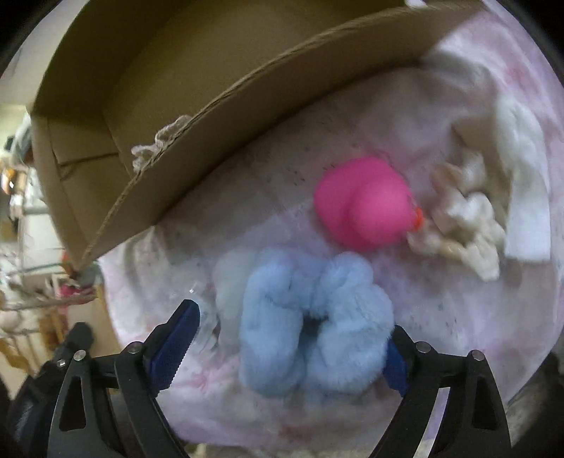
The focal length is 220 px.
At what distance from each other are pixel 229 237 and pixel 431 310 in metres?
0.125

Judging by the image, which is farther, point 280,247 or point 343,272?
point 280,247

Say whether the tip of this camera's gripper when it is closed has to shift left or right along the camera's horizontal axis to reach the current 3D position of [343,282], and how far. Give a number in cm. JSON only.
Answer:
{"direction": "right", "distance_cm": 2.5}

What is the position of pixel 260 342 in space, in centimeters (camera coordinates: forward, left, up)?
(8.5, 0.8, -4.2)

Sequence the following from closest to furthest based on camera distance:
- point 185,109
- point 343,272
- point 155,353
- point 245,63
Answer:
1. point 155,353
2. point 343,272
3. point 245,63
4. point 185,109

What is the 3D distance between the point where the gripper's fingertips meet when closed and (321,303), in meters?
0.043

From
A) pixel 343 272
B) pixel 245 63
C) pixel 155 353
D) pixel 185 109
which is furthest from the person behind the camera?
pixel 185 109

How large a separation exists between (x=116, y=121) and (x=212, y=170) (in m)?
0.160

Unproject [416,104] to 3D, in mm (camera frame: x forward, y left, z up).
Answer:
(79, -71, 73)

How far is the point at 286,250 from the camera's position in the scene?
4.62 inches

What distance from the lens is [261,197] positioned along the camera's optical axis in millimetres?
124

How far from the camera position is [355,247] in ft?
0.327

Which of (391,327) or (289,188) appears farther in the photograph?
(289,188)

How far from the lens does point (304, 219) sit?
4.60 inches

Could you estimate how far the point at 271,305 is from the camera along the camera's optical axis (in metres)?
0.090

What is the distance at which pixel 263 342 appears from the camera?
3.33 inches

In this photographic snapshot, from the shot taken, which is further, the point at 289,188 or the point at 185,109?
the point at 185,109

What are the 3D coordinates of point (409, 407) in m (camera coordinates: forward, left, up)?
(0.042, -0.038, -0.048)

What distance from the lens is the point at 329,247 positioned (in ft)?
0.371

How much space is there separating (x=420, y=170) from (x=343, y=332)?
8.5 cm

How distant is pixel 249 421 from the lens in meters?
0.121

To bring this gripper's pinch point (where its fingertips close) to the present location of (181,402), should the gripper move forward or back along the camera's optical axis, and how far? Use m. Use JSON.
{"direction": "forward", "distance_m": 0.021}

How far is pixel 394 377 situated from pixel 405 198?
0.226ft

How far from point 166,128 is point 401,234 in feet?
0.399

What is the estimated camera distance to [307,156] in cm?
11.0

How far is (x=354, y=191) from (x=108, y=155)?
8.93 inches

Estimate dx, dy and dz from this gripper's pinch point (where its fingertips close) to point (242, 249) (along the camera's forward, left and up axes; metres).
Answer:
(0.003, 0.024, 0.033)
